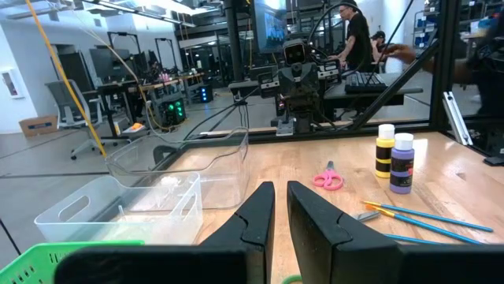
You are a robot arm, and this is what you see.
Give the depth of the white cap @ (403, 137) relative to the camera. I need it in centimetres. Return JSON.
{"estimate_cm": 40.6}
Give the depth of the green tray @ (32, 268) relative to the camera. I need it in centimetres. Return JSON.
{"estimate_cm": 30.6}
Give the depth of the yellow paint bottle relative to the camera. I need it in centimetres. Return JSON.
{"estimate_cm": 45.7}
As the gripper's camera sees it, which way, up or down, to aim at the green tray? Return JSON.
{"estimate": "down"}
How far do I need to slide sideways to line up with the white cap @ (403, 137) in centimetres? Return JSON. Positive means left.
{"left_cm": -22.8}
what sideways move puts the gripper in line with the green tray in centimetres? Return JSON. Use signs: + is left.
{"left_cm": 27.9}
Find the left/right offset of the yellow paint bottle relative to the tips of the gripper. I need it in centimetres. Return JSON. Positive means left.
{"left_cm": -22.6}
